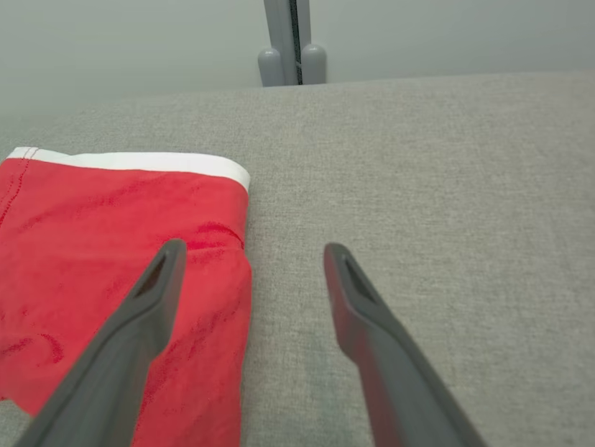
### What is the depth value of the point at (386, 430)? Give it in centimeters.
6.7 cm

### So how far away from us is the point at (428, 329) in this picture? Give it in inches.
7.2 in

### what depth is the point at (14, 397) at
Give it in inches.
5.3 in

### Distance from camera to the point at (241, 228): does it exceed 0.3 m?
no

